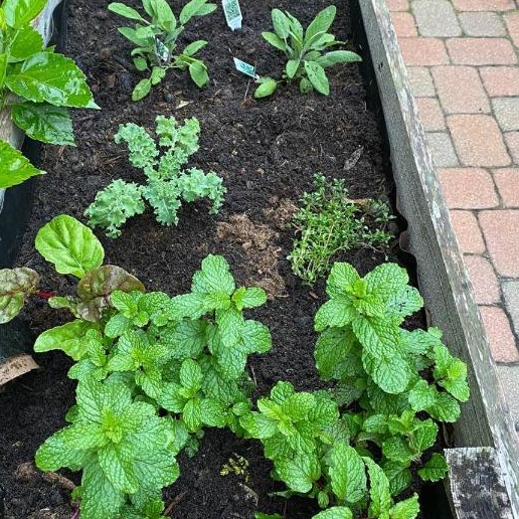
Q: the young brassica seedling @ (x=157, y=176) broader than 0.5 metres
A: No.
